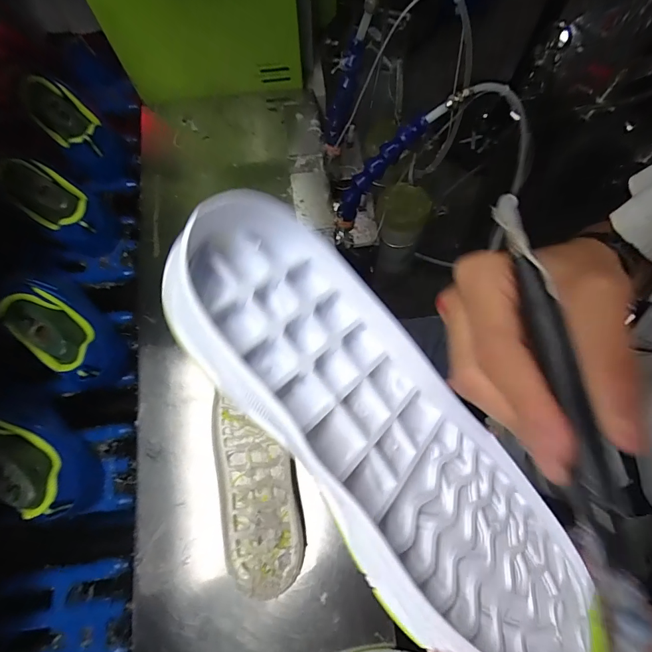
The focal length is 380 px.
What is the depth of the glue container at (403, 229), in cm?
58.0
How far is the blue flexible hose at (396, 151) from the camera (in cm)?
41.4
